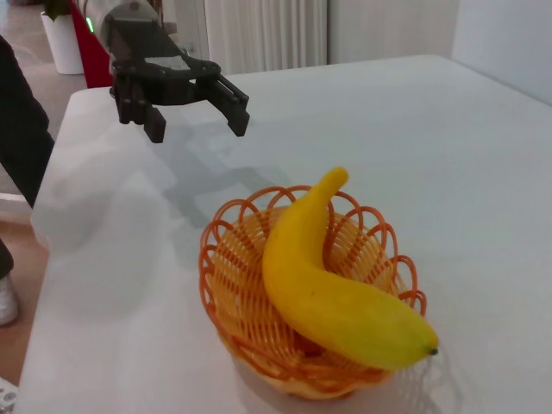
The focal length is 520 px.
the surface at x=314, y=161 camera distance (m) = 0.530
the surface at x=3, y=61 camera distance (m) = 1.165
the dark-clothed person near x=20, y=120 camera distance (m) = 1.232
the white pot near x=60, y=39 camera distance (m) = 3.314
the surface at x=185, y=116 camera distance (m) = 0.664
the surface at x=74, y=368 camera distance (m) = 0.303
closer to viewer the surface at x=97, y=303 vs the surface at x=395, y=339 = surface at x=395, y=339
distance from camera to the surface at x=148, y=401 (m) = 0.280
